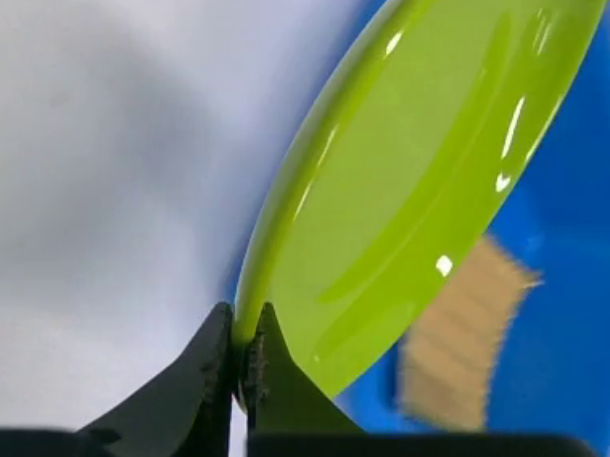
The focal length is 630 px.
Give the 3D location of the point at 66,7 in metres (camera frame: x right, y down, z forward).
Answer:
(-0.122, -0.113, 0.316)

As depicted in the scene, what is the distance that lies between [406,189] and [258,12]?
26.5 cm

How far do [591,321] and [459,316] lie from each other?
0.589ft

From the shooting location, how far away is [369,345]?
214mm

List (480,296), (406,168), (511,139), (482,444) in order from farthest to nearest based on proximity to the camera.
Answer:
(480,296), (511,139), (406,168), (482,444)

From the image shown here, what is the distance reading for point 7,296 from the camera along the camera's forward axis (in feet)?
1.019

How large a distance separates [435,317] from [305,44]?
1.024ft

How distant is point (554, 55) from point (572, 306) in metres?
0.617

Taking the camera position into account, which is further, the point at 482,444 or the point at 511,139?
the point at 511,139

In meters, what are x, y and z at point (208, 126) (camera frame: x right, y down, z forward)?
(-0.061, -0.064, 0.398)

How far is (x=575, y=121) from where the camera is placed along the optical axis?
0.601m

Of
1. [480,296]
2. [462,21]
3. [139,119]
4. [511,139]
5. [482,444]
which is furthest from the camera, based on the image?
[480,296]

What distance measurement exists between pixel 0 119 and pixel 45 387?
0.470 ft

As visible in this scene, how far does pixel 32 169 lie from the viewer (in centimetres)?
31.3

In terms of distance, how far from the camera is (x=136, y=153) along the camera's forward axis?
1.178 feet

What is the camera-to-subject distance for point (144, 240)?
37.0 centimetres

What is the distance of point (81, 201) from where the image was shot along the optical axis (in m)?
0.336

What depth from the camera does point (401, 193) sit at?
19.7cm

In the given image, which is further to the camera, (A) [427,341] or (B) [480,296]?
(B) [480,296]

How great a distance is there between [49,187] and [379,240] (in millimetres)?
199

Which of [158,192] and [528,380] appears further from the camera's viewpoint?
[528,380]

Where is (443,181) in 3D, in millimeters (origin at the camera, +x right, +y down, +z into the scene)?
(45, -15, 210)

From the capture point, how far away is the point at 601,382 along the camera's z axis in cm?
70.5
